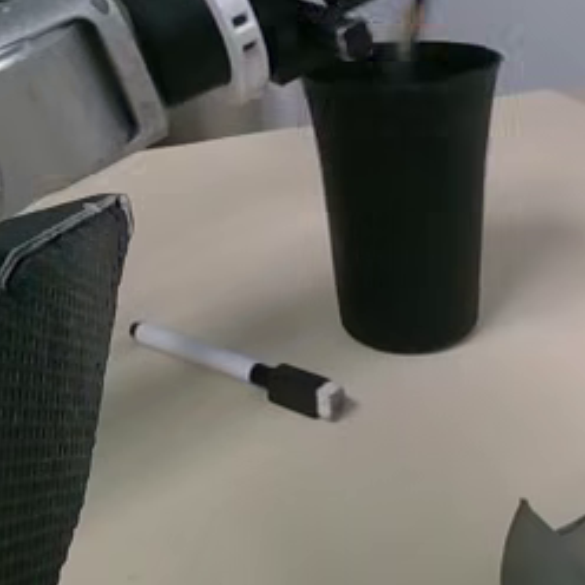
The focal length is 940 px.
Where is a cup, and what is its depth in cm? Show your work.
Pixel: (402, 220)
Endpoints: (326, 198), (482, 198)
Apparent span = 482 − 326 = 156 px
Physical span ≈ 6.2 cm
Distance from the camera = focal length × physical span / apparent span = 940 × 6.2 / 156 = 37.4 cm
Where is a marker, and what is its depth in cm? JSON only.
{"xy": [307, 392], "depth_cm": 33.8}
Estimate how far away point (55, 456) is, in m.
0.079
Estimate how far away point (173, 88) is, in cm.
29.8
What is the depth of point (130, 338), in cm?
40.2
